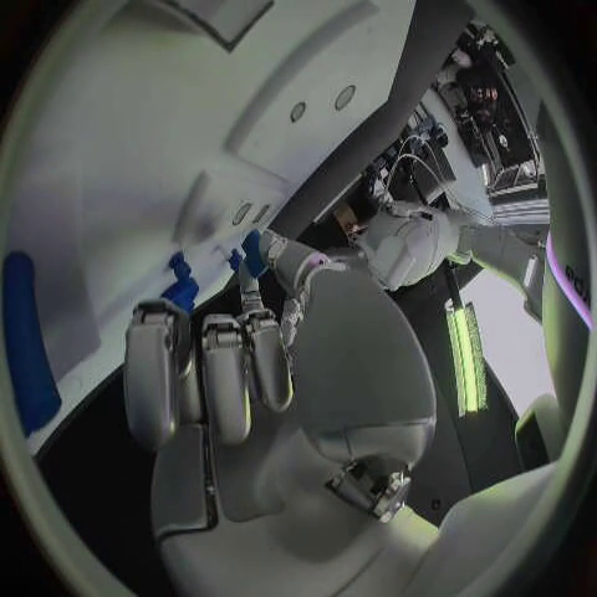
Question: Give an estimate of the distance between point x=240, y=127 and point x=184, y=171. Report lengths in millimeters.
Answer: Approximately 35mm.

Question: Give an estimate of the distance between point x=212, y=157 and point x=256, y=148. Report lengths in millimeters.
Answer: Approximately 31mm.

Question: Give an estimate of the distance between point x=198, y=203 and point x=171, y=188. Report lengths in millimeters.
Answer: Approximately 25mm.

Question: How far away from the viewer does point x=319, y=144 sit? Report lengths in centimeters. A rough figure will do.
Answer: That's 14cm.

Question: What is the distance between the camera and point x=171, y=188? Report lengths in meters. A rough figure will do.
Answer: Approximately 0.07m.

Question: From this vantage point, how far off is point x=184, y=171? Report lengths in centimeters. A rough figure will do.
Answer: About 7cm from the camera.

